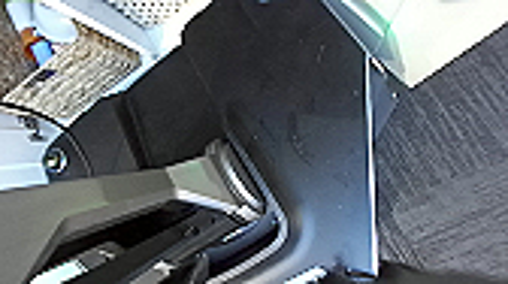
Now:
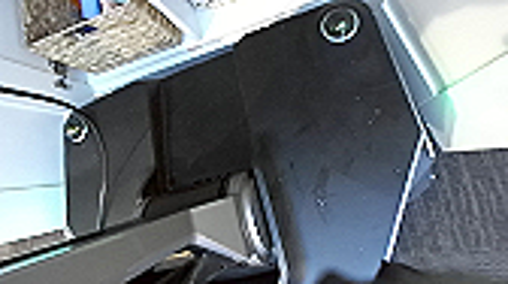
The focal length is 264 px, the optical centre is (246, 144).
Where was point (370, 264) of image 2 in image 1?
[358, 185]
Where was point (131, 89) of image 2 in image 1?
[97, 107]
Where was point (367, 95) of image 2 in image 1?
[309, 36]
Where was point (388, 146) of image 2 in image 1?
[341, 74]
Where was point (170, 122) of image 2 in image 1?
[143, 126]
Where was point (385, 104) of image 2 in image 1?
[327, 38]
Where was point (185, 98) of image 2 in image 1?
[151, 99]
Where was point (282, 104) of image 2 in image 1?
[237, 71]
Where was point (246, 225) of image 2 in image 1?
[229, 179]
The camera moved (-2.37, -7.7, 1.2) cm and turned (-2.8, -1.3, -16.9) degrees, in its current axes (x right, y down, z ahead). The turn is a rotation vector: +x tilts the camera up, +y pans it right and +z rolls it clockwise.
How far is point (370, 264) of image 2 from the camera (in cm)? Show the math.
Same point in image 1: (358, 185)
Lens distortion: small
Without the rotation = (358, 185) rotated by (2.8, 1.3, 16.9) degrees = (349, 204)
Shift in y = 204 - 264 = -60 px
Pixels from centre = 204 - 144 = 60 px
Depth = (focal length * move down - pixels from centre * move ahead) / shift = (264 * (-7.7) - 60 * 1.2) / (-60) = (-2032.8 - 72) / (-60) = -2104.8 / (-60) = 35.1 cm
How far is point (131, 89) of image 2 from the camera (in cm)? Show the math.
Same point in image 1: (97, 107)
Lens distortion: small
Without the rotation = (97, 107) rotated by (2.8, 1.3, 16.9) degrees = (122, 53)
Shift in y = 53 - 89 = -36 px
Pixels from centre = 53 - 144 = -91 px
Depth = (focal length * move down - pixels from centre * move ahead) / shift = (264 * (-7.7) - (-91) * 1.2) / (-36) = (-2032.8 - (-109.2)) / (-36) = -1923.6 / (-36) = 53.4 cm
